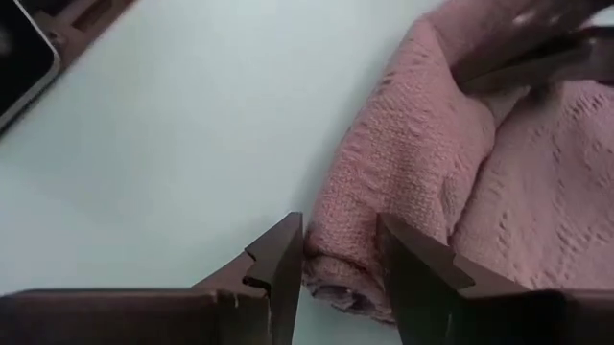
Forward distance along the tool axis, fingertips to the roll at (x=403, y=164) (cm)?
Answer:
2.7 centimetres
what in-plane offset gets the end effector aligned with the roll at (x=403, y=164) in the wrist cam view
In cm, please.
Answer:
2.9 centimetres to the right; 1.4 centimetres up
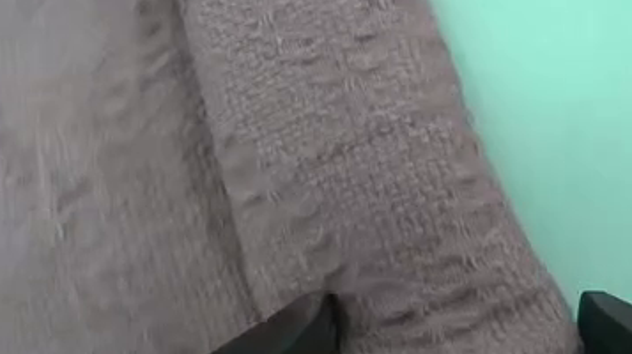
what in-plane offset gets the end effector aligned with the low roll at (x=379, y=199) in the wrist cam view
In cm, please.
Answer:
1.4 centimetres to the left; 2.3 centimetres up
